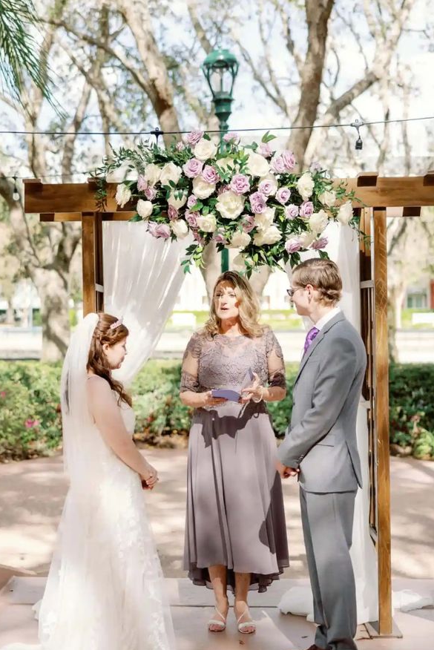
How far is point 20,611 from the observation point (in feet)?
17.2

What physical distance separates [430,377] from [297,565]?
17.4 feet

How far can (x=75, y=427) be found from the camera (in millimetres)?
4141

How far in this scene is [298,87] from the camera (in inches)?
625

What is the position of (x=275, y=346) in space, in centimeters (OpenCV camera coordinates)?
(33, 12, 491)

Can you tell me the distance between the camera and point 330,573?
4.04 m

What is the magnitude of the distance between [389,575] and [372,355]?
1234mm

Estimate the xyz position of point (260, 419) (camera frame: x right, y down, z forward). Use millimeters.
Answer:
(243, 525, 4865)

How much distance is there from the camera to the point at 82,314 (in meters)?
5.21

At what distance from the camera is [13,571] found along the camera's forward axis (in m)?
5.89

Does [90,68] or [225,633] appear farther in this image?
[90,68]

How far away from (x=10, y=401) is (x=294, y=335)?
28295mm

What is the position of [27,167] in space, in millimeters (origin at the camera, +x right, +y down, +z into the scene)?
(-3841, -3189, 17552)

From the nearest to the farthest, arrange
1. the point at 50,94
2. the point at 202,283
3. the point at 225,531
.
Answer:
the point at 225,531, the point at 50,94, the point at 202,283

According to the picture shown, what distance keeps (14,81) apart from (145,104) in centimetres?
994

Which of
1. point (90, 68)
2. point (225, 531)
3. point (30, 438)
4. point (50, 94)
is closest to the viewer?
point (225, 531)

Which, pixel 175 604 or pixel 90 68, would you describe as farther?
pixel 90 68

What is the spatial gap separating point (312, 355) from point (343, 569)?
993mm

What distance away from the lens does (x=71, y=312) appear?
53.2 metres

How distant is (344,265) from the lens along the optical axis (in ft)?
16.9

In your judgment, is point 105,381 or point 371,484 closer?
point 105,381

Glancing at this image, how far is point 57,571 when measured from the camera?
4.36 meters

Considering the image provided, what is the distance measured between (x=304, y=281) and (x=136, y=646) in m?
1.91
